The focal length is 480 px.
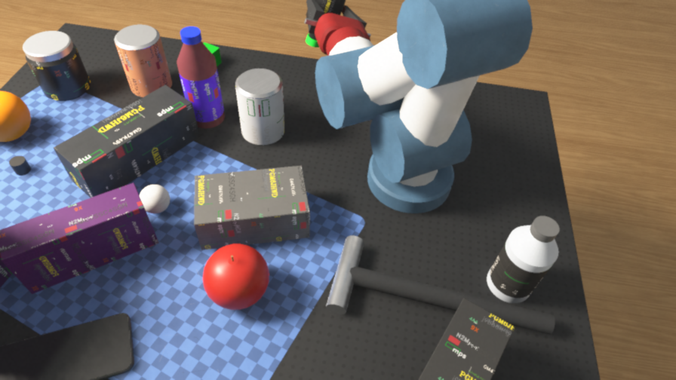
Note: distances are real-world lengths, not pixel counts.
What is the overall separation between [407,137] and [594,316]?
1147 mm

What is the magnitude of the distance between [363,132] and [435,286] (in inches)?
12.97

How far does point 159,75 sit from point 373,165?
422mm

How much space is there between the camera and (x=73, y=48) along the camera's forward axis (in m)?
0.838

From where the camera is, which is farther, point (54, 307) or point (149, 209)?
point (149, 209)

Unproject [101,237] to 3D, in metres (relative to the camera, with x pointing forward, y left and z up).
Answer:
(0.624, 0.305, -0.062)

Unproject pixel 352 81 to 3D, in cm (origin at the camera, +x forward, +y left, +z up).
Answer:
(64.6, -2.0, 14.6)

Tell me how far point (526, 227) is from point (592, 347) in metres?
0.185

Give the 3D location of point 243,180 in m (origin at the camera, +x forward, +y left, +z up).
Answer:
(0.692, 0.135, 0.013)

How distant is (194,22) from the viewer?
7.730ft

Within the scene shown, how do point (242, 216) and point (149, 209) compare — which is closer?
point (242, 216)

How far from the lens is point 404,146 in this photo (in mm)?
654

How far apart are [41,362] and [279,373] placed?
27.8cm

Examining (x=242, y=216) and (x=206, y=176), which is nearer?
(x=242, y=216)

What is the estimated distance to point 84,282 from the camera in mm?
645

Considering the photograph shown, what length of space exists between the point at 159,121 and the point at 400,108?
1.203 feet

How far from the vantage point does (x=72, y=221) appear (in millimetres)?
605

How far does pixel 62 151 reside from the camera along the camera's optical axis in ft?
2.269

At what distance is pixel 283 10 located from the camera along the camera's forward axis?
2.474 meters

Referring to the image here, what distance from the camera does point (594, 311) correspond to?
146.9 centimetres

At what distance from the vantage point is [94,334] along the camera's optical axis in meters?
0.593
